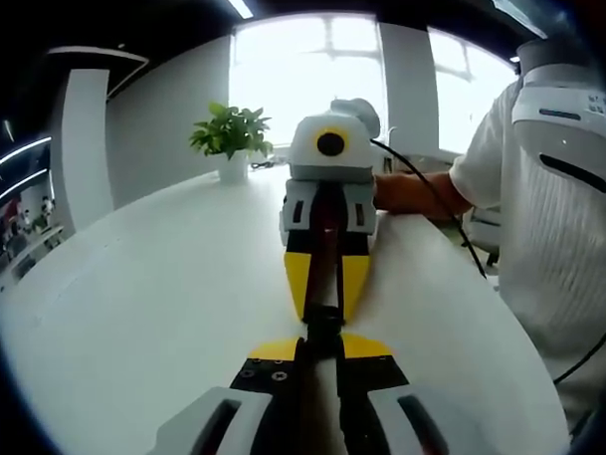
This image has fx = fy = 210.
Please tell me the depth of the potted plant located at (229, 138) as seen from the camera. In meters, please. about 0.758 meters
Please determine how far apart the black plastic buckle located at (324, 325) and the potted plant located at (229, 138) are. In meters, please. about 0.821 meters
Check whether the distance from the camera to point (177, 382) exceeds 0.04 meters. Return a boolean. true
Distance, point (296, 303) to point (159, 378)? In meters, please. about 0.119 meters
